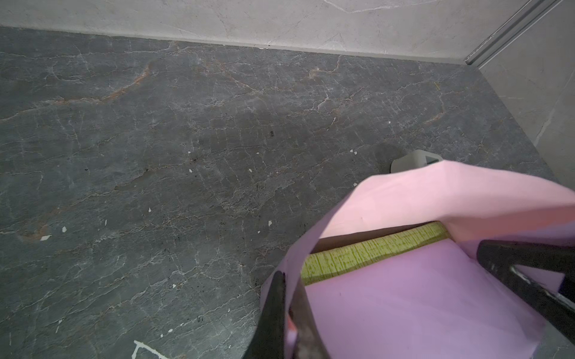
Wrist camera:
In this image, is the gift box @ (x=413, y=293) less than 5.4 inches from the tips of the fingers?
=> yes
